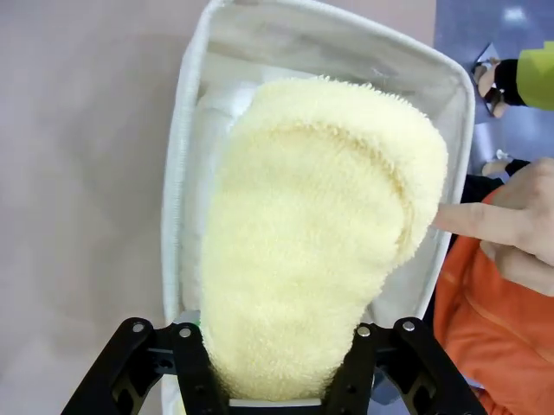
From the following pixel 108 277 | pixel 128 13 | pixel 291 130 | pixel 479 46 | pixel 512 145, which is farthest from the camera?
pixel 512 145

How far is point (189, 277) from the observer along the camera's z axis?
317 millimetres

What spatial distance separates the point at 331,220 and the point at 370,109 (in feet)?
0.106

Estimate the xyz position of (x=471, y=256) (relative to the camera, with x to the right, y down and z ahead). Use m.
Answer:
(0.340, 0.075, 0.477)

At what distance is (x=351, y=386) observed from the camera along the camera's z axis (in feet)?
0.261

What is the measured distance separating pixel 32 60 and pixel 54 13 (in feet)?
0.175

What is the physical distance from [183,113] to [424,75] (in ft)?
0.674

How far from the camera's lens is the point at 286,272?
83mm

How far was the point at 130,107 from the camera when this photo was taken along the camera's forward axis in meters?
0.266

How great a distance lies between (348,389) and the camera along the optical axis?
0.079 metres

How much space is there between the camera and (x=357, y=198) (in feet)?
0.262

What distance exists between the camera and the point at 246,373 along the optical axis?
0.285 feet

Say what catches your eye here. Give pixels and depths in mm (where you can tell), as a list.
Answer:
- roll (307, 234): 82 mm
- open basket (179, 199)

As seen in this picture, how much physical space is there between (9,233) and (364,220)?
1.184 feet

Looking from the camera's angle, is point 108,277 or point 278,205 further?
point 108,277

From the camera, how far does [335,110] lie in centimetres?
7.9

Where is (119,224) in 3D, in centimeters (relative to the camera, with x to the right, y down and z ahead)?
(-16.1, 1.1, 29.2)

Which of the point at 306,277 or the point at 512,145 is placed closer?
the point at 306,277
